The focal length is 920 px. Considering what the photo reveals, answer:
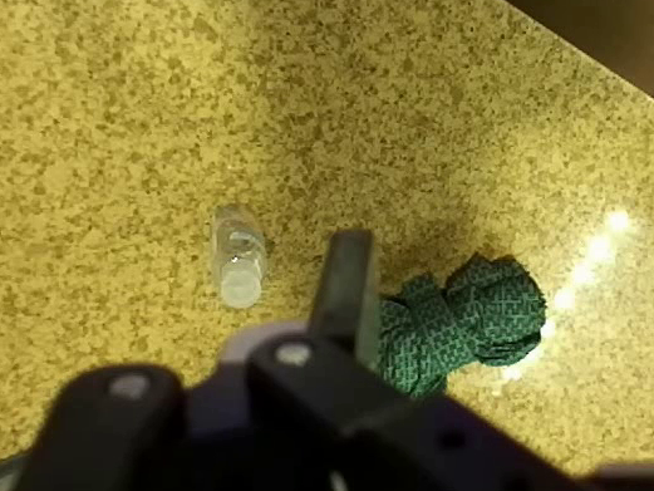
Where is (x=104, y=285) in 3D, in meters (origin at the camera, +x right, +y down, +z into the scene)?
(-0.149, 0.026, 0.662)

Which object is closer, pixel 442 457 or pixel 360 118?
pixel 442 457

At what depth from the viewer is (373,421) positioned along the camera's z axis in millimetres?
96

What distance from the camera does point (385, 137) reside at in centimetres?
63.8

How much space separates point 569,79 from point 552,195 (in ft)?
0.294

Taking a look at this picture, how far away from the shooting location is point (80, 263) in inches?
25.69

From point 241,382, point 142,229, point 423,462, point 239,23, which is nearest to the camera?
point 423,462

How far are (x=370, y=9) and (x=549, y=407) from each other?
0.366 meters

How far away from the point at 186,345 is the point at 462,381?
0.215 meters

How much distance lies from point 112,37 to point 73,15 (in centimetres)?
2.5

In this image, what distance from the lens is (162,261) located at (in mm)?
659

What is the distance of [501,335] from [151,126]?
0.278m

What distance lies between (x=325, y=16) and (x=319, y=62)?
0.031m

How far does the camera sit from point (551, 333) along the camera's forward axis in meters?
0.725

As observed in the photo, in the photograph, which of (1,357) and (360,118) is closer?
(360,118)

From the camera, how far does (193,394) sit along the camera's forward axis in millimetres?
119

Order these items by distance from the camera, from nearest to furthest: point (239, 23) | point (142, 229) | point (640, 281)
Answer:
point (239, 23) → point (142, 229) → point (640, 281)

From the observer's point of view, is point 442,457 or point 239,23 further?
point 239,23

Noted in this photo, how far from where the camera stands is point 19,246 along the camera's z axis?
642mm

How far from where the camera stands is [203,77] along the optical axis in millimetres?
605

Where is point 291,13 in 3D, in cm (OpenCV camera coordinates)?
(-2.2, -15.0, 59.3)

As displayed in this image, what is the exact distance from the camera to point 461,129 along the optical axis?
64.1 cm

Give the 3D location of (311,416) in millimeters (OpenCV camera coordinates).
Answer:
(-1, 19, 106)
